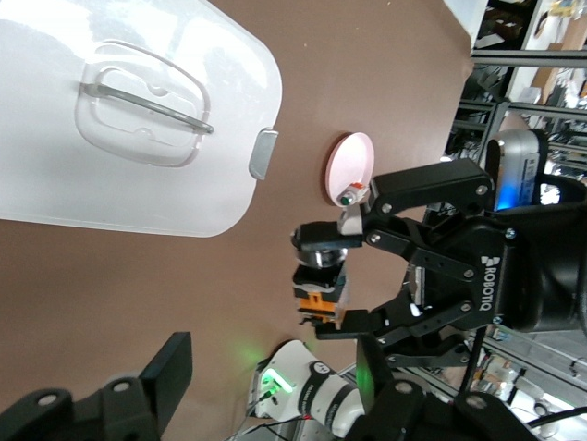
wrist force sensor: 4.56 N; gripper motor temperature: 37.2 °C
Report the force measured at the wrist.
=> 4.56 N
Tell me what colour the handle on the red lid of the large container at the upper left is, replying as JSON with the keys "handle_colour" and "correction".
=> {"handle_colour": "grey", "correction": "The lid is whitish and translucent, not red."}
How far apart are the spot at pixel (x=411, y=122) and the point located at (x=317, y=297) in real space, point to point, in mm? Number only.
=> 890
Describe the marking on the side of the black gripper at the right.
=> It has the word ROBOTIQ printed in white letters along with a small white logo.
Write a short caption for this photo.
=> A black robotic gripper hovers over a brown tabletop beside a lidded plastic container and a small pink dish.
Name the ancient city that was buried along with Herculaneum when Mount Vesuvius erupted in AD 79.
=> The city was Pompeii.
